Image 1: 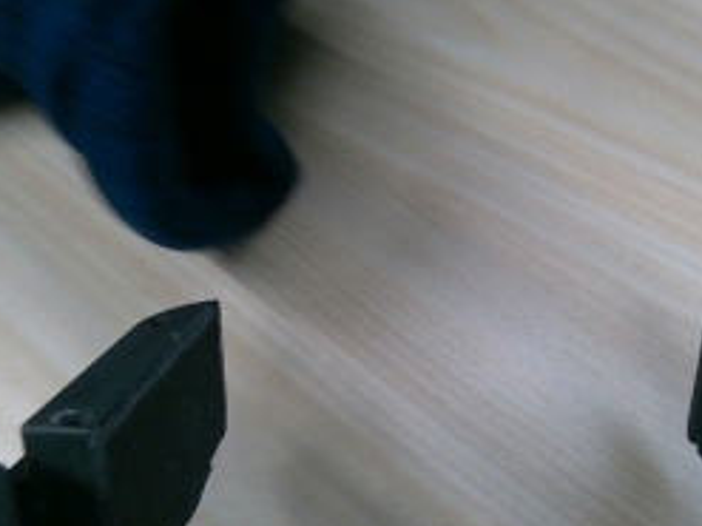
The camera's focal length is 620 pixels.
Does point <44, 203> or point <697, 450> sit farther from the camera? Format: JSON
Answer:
{"result": "point <44, 203>"}
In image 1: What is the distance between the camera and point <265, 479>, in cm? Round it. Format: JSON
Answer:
{"result_cm": 12}
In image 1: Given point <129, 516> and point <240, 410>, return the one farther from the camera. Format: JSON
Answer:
{"result": "point <240, 410>"}
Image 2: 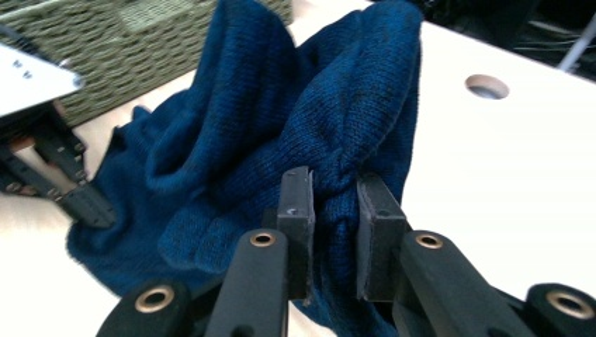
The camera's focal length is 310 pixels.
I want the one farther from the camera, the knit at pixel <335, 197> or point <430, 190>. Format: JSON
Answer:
{"result": "point <430, 190>"}
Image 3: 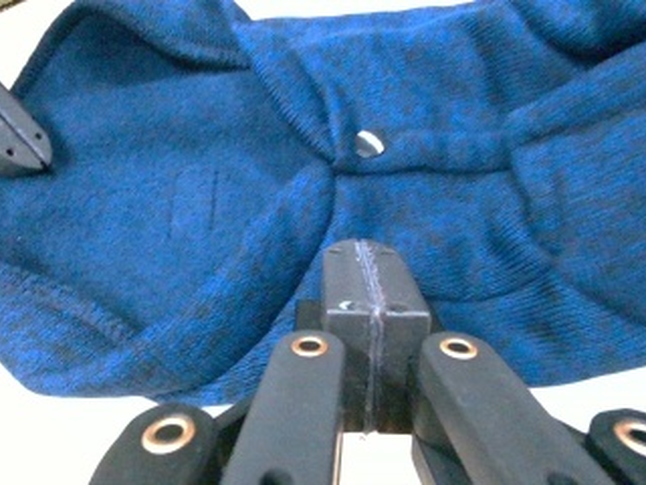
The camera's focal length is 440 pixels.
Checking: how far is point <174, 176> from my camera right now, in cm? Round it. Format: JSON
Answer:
{"result_cm": 18}
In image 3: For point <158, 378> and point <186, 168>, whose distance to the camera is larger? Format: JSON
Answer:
{"result": "point <186, 168>"}
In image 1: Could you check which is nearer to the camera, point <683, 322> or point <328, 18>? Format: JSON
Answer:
{"result": "point <683, 322>"}
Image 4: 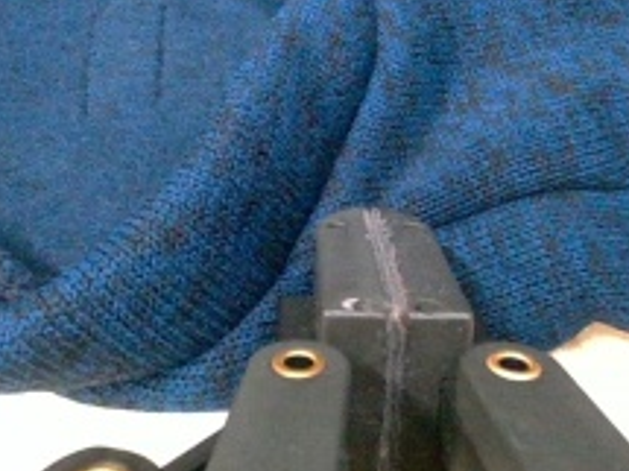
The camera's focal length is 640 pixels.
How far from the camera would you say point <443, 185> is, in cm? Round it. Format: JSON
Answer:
{"result_cm": 10}
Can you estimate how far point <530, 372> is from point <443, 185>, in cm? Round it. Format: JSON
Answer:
{"result_cm": 4}
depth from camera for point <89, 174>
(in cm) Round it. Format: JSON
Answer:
{"result_cm": 12}
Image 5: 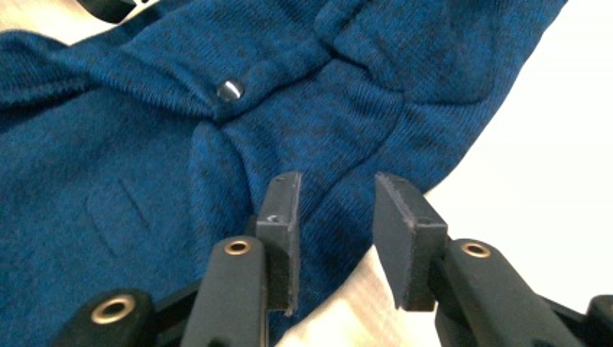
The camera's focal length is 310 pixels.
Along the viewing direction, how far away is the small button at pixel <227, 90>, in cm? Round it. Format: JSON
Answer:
{"result_cm": 16}
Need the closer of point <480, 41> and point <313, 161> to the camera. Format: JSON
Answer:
{"result": "point <313, 161>"}
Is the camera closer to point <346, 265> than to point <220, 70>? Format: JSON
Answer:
{"result": true}
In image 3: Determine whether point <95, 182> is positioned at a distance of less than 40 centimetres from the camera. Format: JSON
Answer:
{"result": true}
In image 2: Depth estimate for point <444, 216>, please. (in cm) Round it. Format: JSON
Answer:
{"result_cm": 26}
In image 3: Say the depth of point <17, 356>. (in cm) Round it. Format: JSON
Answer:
{"result_cm": 14}
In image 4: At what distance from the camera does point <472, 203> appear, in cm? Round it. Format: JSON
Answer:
{"result_cm": 10}
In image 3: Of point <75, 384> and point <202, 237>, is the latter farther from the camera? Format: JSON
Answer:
{"result": true}
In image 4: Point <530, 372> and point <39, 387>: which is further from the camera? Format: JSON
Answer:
{"result": "point <39, 387>"}
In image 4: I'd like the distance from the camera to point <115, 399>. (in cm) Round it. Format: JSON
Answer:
{"result_cm": 9}
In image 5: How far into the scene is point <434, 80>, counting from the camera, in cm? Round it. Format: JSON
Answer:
{"result_cm": 16}
